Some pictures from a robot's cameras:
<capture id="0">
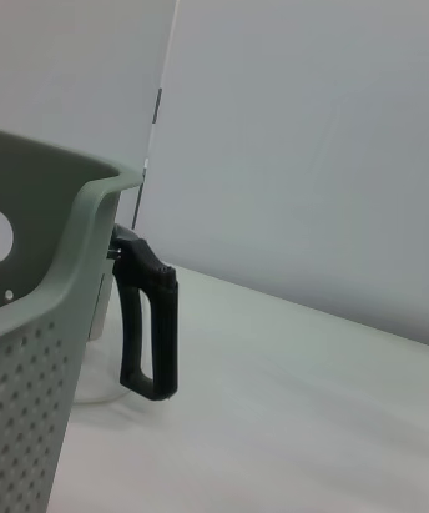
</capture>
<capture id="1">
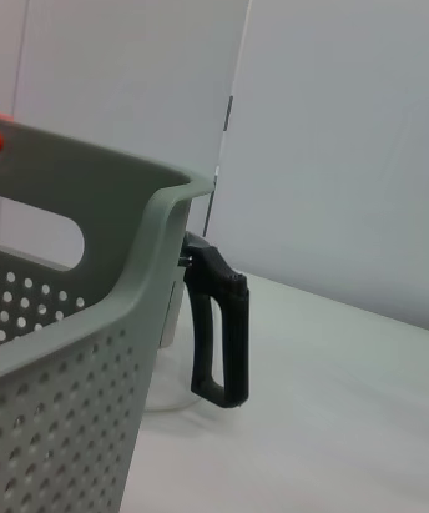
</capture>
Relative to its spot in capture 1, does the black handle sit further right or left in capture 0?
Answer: left
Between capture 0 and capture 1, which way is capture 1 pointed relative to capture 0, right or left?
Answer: left
